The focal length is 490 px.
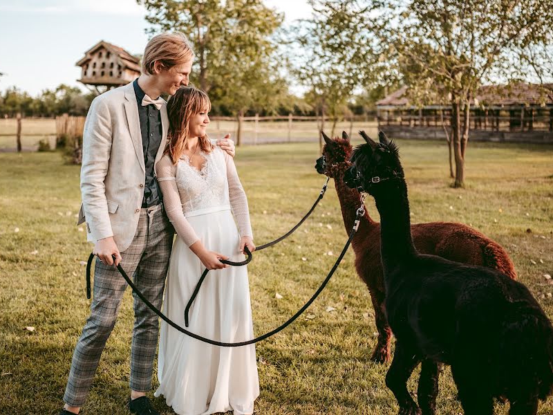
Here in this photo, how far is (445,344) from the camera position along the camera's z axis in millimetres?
2416

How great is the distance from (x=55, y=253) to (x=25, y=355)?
3.29m

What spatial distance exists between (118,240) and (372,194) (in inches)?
61.2

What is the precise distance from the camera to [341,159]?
4462mm

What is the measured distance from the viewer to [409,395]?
9.64 feet

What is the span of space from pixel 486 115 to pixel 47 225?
34177 mm

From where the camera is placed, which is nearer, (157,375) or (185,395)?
(185,395)

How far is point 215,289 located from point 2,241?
6.12 metres

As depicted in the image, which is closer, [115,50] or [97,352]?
[97,352]

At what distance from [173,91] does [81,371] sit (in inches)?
74.0

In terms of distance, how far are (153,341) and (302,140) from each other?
3592 centimetres

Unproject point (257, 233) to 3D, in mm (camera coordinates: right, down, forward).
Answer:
(-339, 463, 8744)

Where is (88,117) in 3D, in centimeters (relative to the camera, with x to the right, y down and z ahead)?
(-112, -54, 293)

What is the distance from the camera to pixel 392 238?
2977mm

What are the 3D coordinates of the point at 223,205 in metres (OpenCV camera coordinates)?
(-0.36, -0.02, 3.33)

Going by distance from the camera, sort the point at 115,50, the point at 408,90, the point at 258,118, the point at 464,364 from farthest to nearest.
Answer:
the point at 258,118, the point at 115,50, the point at 408,90, the point at 464,364

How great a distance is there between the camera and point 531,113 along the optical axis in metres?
33.4

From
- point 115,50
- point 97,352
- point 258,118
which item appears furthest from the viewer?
point 258,118

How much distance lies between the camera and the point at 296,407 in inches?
142

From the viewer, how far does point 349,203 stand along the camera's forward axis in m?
4.42

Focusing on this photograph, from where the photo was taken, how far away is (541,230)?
8.72 metres

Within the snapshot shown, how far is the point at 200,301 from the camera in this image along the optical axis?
10.8 feet
